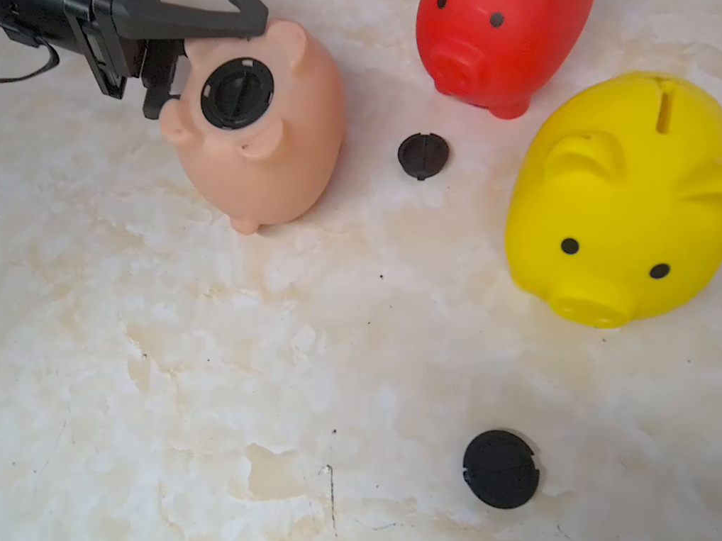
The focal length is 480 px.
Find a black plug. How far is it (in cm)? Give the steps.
Pixel: (237, 93)
Edges: (237, 59), (237, 129)
Apparent size = 129 - 59 = 70 px
True size: about 4.1 cm
Depth = focal length * true size / apparent size = 480 * 4.1 / 70 = 28.1 cm
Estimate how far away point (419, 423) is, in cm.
27.4
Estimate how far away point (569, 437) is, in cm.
25.7
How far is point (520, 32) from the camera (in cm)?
28.0
